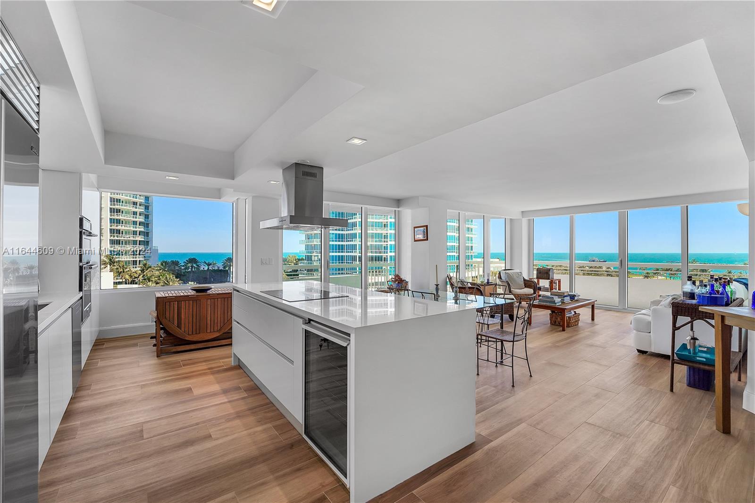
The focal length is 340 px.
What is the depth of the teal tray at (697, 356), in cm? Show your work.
Edge pixels: (675, 350), (715, 357)
Actual span ≈ 38.1 cm
Span in pixels = √((715 − 675)² + (357 − 350)²) = 41 px
Distance = focal length × actual span ÷ span in pixels = 340 × 38.1 ÷ 41 = 316.0 cm
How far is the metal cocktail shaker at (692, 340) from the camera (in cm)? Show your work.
Edge pixels: (690, 329), (694, 354)
Actual span ≈ 22.8 cm
Span in pixels = √((694 − 690)² + (354 − 329)²) = 25 px
Distance = focal length × actual span ÷ span in pixels = 340 × 22.8 ÷ 25 = 310.1 cm
